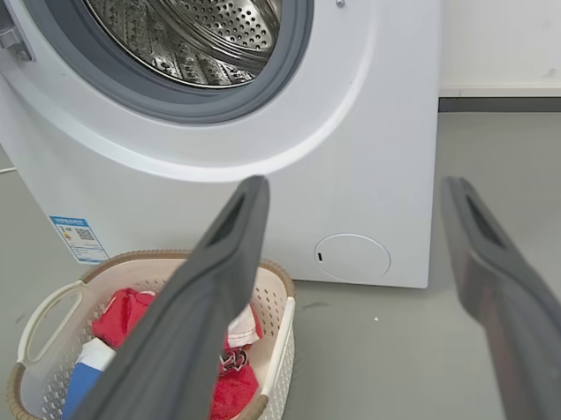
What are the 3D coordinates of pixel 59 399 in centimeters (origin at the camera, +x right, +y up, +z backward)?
(-25.9, -22.3, -57.8)

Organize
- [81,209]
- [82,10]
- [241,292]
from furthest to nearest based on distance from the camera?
1. [81,209]
2. [82,10]
3. [241,292]

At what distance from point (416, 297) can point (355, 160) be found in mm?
285

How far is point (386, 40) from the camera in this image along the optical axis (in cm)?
41.0

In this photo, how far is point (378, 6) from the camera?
1.288 ft

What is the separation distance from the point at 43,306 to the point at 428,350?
1.636 ft

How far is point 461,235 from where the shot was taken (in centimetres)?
9.0

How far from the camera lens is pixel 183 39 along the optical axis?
852 mm

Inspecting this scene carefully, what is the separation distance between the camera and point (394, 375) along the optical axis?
1.983ft

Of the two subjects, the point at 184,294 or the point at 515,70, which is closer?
the point at 184,294

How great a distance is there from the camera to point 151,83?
59.8cm

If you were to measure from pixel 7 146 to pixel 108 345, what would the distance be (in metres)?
0.322

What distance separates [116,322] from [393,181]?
0.395m

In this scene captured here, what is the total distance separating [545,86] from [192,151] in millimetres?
849

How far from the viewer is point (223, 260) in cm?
8.9

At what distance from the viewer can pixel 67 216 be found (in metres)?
0.749

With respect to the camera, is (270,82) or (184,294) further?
(270,82)

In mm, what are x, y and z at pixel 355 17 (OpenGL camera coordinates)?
(74, 196, -421)

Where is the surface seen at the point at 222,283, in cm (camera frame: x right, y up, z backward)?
(-1.1, -1.4, -8.7)

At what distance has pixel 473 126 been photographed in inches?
39.85

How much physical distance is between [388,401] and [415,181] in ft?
0.958

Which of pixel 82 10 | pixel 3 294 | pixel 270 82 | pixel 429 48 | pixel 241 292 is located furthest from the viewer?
pixel 3 294
